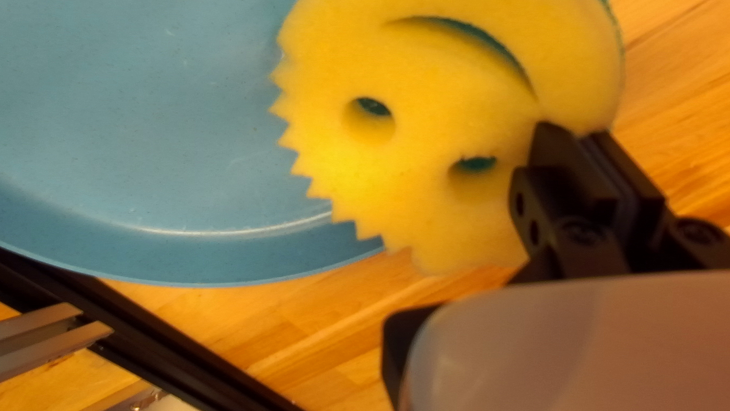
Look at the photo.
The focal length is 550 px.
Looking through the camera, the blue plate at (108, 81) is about 7 inches away.
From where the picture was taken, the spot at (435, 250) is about 7 inches away.
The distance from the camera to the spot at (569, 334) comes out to 3 inches.
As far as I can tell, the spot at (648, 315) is 3 inches from the camera.
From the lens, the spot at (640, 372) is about 3 inches away.
